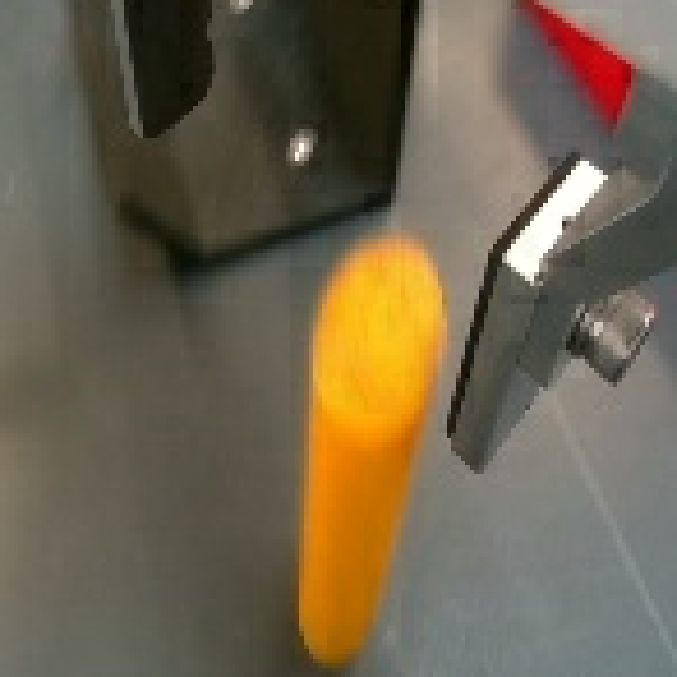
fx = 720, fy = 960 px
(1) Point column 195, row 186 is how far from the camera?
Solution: 27.6 centimeters.
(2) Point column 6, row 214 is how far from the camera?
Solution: 27.3 centimeters.
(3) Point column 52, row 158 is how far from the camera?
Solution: 28.7 centimeters.
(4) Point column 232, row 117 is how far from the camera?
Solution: 29.3 centimeters.
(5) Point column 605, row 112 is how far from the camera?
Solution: 31.3 centimeters.
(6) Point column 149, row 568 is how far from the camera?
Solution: 21.4 centimeters.
